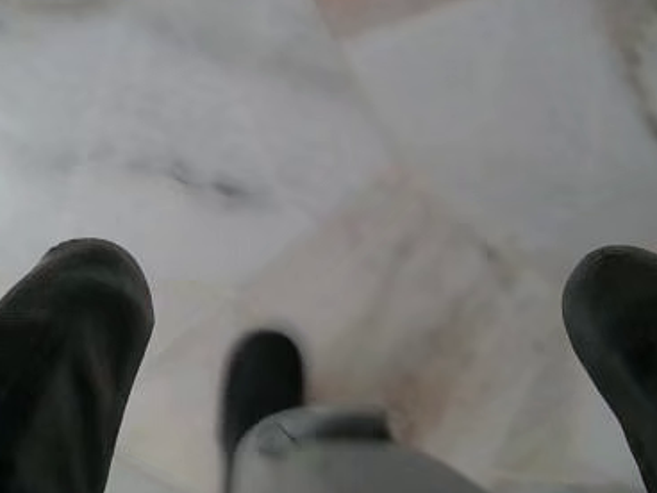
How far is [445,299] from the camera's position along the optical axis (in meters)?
0.64

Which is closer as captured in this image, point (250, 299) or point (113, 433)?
point (113, 433)

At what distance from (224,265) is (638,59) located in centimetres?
44.1

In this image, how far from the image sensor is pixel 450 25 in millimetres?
665

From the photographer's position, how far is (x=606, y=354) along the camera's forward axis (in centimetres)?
9.2

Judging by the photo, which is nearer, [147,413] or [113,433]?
[113,433]

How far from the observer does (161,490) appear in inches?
23.32

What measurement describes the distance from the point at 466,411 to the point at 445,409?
20mm

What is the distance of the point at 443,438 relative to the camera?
63.2cm

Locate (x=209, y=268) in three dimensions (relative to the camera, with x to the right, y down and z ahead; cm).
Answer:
(-10.0, 1.9, 61.3)

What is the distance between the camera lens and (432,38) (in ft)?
2.17

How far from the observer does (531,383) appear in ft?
2.13

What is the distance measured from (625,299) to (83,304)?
0.07m

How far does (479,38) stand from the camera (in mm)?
669

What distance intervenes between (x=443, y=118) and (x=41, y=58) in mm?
351

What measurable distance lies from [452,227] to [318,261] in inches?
4.90

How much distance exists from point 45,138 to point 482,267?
15.45 inches

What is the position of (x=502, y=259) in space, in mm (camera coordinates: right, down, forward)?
(157, 12, 654)

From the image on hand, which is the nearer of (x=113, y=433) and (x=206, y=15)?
(x=113, y=433)

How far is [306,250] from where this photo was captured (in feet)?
2.06

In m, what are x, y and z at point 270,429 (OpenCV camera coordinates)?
(-0.025, 0.080, 0.316)
